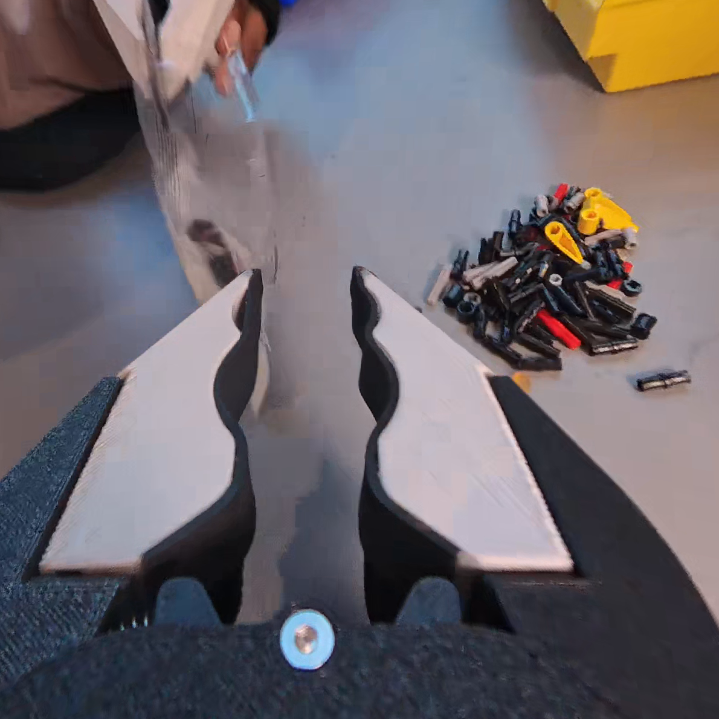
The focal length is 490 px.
depth of the spot at pixel 292,238
1. 6.3 inches
2. 10.3 inches
-> 2
Distance of the spot at pixel 123,502 from the lens?
1. 2.7 inches
2. 4.6 inches
-> 1
Distance to the spot at pixel 40,328 exceeds distance to the spot at pixel 584,350 by how much?
1. 1.4 inches
2. 2.0 inches
-> 2
Measured from the camera, is the spot at pixel 528,506 farther than the spot at pixel 536,361?
1. Yes
2. No
-> 2
Find the distance between the spot at pixel 473,621 and the camera.
1. 11.2 inches
2. 1.4 inches
3. 2.8 inches
4. 5.6 inches
-> 3
If you stretched a string from the spot at pixel 40,328 straight to the spot at pixel 123,502, how long would it be?
1. 2.4 inches
2. 9.4 inches
3. 4.8 inches
-> 2
